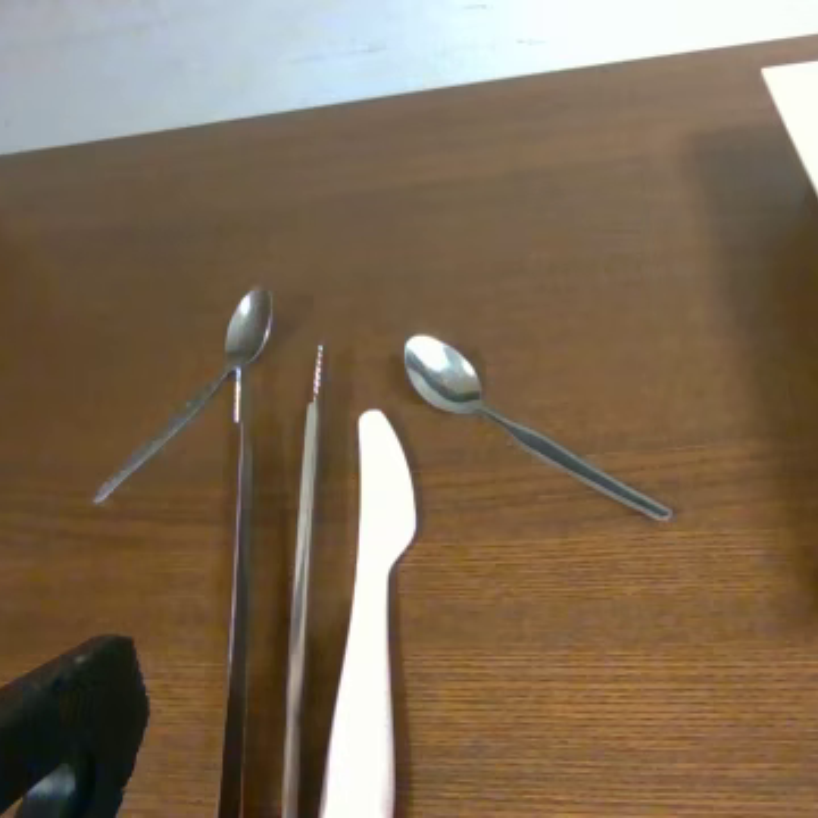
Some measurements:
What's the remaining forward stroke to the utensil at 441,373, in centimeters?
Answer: 23.0 centimeters
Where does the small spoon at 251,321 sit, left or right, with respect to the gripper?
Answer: Left
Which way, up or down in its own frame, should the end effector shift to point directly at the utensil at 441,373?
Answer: Down
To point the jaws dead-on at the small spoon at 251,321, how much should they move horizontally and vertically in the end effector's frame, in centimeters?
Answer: Left: 12.7 centimeters; down: 5.2 centimeters
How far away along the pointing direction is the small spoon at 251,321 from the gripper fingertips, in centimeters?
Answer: 28.8 centimeters
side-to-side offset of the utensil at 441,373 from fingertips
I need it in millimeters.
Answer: Left: 25 millimeters
